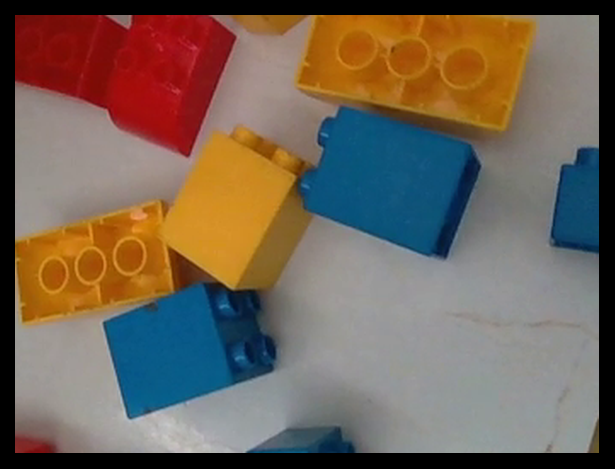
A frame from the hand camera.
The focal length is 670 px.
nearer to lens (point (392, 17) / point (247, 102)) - point (392, 17)
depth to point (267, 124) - 0.231m
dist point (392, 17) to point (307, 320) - 0.099m
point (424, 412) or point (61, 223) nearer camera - point (424, 412)
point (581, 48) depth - 0.200m
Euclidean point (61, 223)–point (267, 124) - 0.093m
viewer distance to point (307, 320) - 0.222m
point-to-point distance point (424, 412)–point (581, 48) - 0.118m
